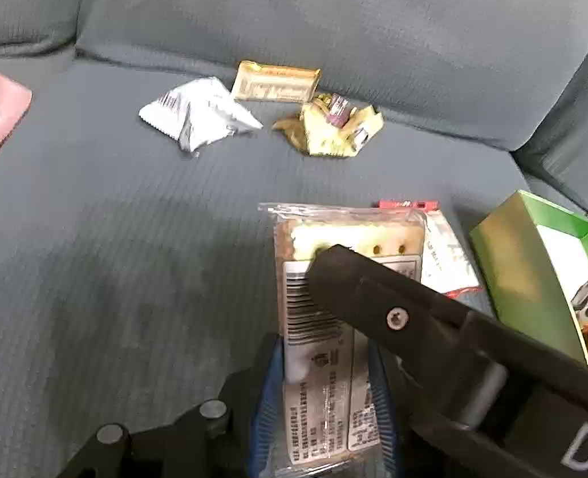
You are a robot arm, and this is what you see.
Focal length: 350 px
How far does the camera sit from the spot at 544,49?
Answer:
0.322 m
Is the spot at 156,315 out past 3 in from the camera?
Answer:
Yes
